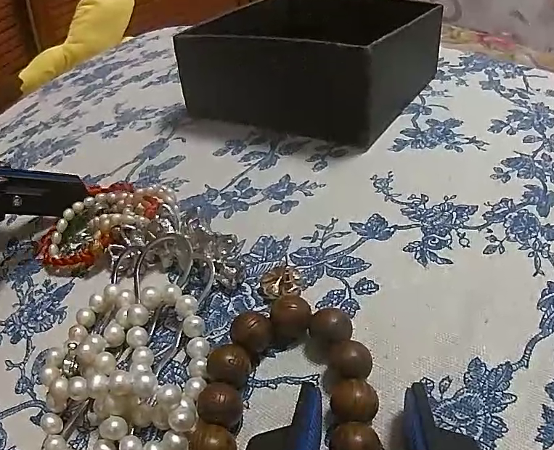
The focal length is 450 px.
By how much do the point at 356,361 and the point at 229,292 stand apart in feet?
0.20

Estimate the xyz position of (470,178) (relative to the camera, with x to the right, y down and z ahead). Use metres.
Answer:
(0.092, -0.024, 0.202)

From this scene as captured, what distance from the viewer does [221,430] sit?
0.372 feet

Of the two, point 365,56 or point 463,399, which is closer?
point 463,399

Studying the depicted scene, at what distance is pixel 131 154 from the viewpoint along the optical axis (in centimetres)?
26.3

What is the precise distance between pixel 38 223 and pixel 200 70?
12.7cm

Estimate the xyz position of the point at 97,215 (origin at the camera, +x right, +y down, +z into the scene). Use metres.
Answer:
(-0.087, -0.007, 0.204)

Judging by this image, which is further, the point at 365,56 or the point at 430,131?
the point at 430,131

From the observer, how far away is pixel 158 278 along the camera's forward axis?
0.18m

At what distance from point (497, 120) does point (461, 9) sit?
76.70 inches

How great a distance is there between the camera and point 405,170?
8.37 inches

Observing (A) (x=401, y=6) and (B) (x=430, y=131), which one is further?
(A) (x=401, y=6)

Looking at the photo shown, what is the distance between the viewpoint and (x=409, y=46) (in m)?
0.23

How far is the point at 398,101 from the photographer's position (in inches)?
9.72

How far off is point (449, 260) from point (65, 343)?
0.475 feet

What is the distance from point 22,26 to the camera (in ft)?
2.59

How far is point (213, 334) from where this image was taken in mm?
152

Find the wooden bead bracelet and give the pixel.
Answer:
[286, 416]
